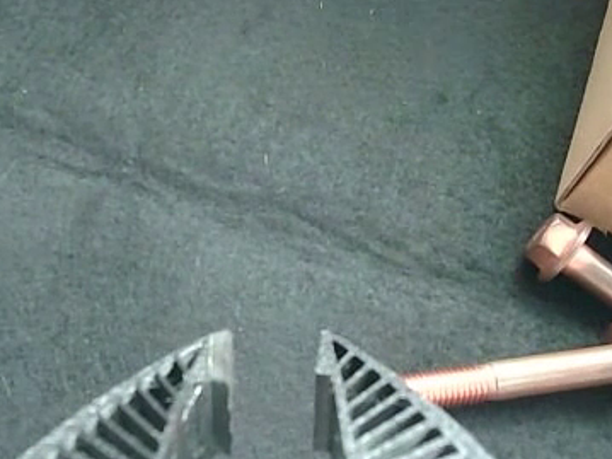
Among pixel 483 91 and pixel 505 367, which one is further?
pixel 483 91

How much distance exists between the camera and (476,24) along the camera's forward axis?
244mm

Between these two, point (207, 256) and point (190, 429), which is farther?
point (207, 256)

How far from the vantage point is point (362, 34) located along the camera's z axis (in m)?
0.233

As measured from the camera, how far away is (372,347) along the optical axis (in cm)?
18.5

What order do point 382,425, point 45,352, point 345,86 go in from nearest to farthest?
point 382,425 < point 45,352 < point 345,86

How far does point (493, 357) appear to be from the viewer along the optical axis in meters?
0.189

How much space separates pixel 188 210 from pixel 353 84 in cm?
6.4

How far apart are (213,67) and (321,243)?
0.200 ft

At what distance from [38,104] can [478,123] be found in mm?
122

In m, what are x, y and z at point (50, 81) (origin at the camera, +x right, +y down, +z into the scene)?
(-0.068, -0.039, 0.205)

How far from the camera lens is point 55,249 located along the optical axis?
0.597ft

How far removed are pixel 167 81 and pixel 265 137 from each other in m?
0.031

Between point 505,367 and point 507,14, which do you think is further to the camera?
point 507,14

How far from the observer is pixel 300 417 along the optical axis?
174 millimetres

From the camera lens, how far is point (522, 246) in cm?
20.6

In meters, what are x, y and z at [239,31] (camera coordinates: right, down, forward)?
(-0.019, -0.058, 0.225)

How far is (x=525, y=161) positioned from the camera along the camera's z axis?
22.1 cm

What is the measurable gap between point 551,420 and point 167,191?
0.108m

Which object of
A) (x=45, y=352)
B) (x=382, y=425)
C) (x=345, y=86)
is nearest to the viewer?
(x=382, y=425)

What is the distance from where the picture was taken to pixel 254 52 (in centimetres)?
22.2

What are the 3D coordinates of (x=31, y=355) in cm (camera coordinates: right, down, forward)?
(-6.0, 2.8, 16.9)

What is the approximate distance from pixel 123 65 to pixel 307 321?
0.289ft
